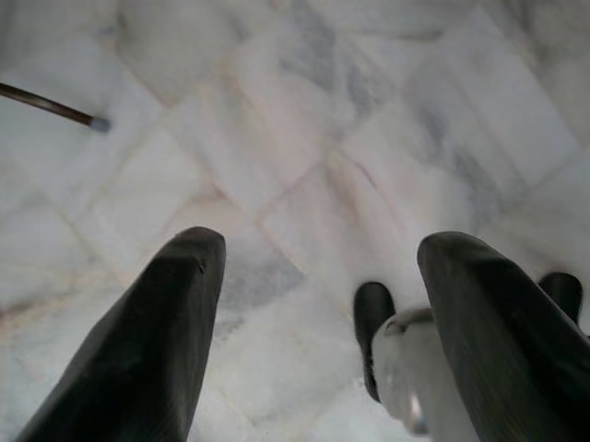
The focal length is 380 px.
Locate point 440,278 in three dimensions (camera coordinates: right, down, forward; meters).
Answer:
(0.034, 0.014, 0.089)

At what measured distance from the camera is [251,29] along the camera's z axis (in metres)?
0.699

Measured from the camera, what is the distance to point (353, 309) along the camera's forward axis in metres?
0.632

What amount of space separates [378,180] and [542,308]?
23.60 inches

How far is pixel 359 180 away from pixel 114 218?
0.451 metres

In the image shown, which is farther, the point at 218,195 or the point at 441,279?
the point at 218,195

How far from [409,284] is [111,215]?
55.0 cm

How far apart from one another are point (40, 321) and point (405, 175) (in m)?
0.711

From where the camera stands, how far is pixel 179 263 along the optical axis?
0.243 ft

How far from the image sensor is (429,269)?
0.319 ft

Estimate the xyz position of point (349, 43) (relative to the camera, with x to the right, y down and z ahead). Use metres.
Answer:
(0.093, -0.324, 0.677)

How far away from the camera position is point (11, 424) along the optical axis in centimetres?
66.9

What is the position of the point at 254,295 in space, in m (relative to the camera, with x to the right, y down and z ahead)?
(-0.076, 0.128, 0.650)

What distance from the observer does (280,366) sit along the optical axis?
0.637m

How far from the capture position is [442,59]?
659mm

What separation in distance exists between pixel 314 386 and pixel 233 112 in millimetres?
503

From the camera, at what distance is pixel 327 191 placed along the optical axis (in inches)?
25.79

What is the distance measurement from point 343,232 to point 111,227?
425 mm

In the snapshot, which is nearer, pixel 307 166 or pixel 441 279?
pixel 441 279

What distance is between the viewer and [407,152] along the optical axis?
649 millimetres

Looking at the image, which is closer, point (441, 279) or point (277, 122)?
point (441, 279)
